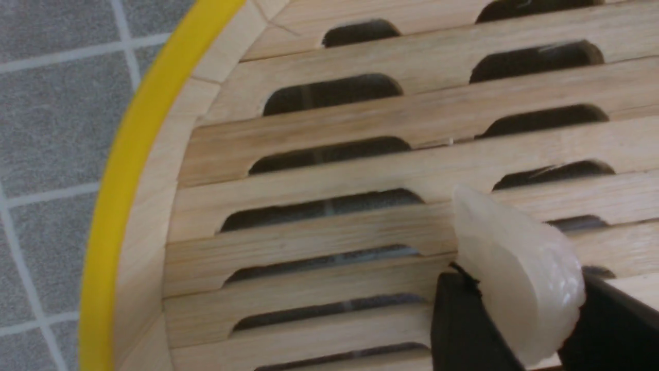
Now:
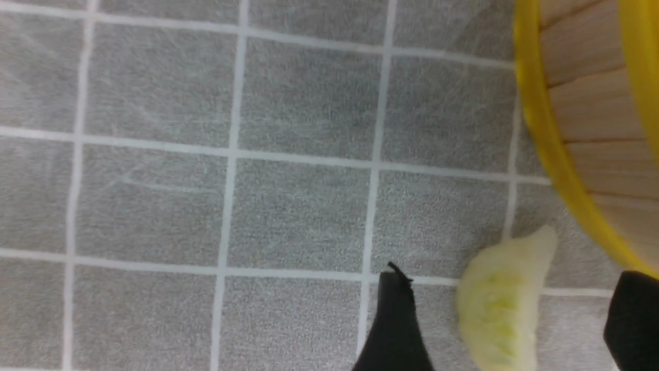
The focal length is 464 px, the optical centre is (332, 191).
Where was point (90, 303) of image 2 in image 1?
out of view
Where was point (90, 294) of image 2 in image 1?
out of view
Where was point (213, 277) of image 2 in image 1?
out of view
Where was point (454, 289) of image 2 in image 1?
out of view
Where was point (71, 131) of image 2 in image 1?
out of view
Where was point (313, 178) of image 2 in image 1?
out of view
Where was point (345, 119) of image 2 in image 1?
out of view
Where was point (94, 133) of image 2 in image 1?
out of view
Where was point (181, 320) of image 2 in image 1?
out of view
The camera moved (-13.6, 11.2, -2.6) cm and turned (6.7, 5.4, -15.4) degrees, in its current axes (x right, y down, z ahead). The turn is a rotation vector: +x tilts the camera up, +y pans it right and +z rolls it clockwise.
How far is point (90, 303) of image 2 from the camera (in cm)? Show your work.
Same point in image 1: out of view, so can't triangulate
Depth by eye ≈ 15.1 cm
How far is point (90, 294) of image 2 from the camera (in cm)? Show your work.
Same point in image 1: out of view, so can't triangulate
Depth by eye ≈ 15.1 cm
